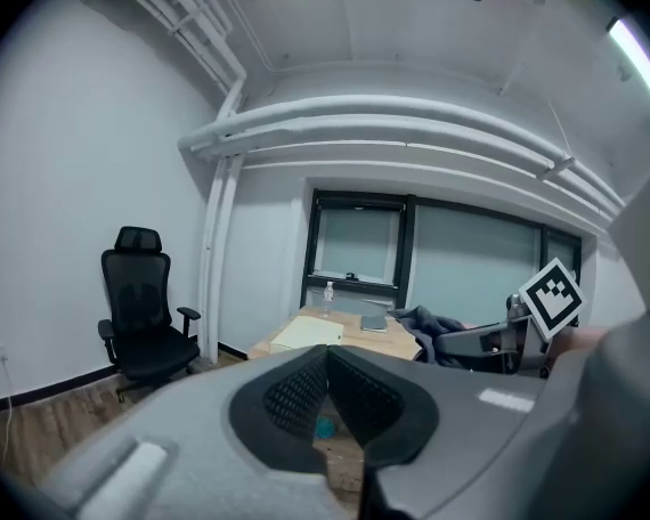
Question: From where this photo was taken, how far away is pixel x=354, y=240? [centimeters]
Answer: Roughly 167.7 centimeters.

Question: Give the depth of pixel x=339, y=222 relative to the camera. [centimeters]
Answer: I'd estimate 171.2 centimeters.

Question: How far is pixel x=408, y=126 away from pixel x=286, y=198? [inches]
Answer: Roughly 43.6 inches in a straight line.

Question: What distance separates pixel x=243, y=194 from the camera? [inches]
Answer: The camera is 62.2 inches from pixel x=243, y=194.

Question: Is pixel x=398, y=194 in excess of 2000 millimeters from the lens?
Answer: no

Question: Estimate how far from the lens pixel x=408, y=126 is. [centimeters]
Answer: The depth is 90.4 centimeters.

